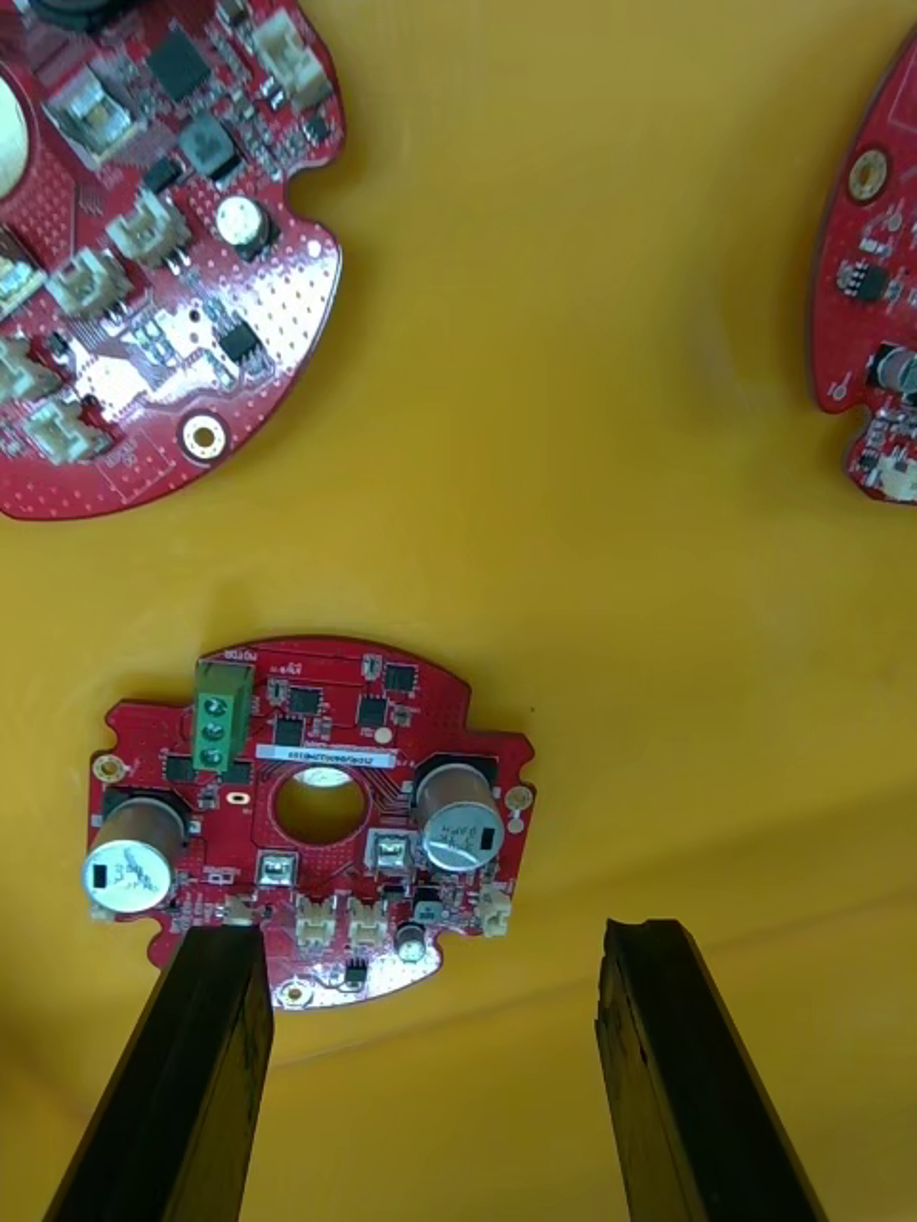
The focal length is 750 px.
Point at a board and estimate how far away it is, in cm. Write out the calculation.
Pixel: (308, 812)
Edge pixels: (91, 774), (518, 867)
Span in pixels = √((518 - 91)² + (867 - 774)²) = 437 px
True span ≈ 9.3 cm
Distance = focal length · true span / span in pixels = 750 · 9.3 / 437 = 16.0 cm
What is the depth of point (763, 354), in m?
0.131
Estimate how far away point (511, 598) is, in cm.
14.7
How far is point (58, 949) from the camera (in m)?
0.180
